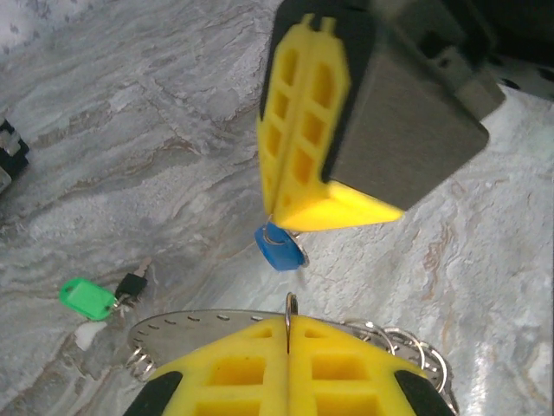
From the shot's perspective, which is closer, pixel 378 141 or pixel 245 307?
pixel 378 141

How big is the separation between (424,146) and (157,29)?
559 mm

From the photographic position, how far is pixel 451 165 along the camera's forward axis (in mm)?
100

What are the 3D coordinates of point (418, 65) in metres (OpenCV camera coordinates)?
(0.030, -0.032, 0.075)

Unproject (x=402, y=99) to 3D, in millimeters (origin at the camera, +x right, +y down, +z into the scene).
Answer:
(28, -25, 77)

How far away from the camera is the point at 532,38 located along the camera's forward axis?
3.00 inches

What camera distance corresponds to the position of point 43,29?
537mm

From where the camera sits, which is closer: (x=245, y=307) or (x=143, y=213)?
(x=245, y=307)

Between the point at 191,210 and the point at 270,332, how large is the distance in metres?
0.24

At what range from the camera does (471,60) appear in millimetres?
87

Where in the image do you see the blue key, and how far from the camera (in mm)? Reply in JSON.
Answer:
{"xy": [279, 248], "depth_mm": 128}

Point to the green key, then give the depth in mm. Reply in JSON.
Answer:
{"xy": [87, 297], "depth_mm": 252}

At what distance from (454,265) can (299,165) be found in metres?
0.21

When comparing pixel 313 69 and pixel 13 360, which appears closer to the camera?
pixel 313 69

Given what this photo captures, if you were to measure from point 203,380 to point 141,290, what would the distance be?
0.714 ft

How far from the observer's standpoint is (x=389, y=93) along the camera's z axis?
75 mm

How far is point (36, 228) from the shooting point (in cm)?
29.8

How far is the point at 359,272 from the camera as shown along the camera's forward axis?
0.26 metres

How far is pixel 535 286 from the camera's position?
0.821 ft
